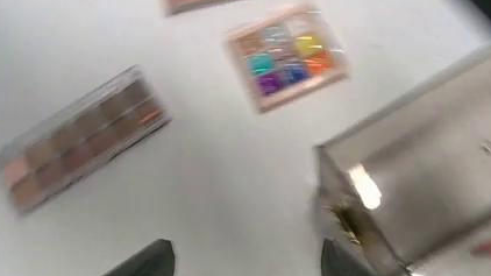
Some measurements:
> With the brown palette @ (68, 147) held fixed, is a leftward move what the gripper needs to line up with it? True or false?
True
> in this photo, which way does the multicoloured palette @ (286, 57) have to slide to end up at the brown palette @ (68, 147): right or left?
Left
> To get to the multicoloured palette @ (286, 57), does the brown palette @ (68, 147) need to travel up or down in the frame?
Up
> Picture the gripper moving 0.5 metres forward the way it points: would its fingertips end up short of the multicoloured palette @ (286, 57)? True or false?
False
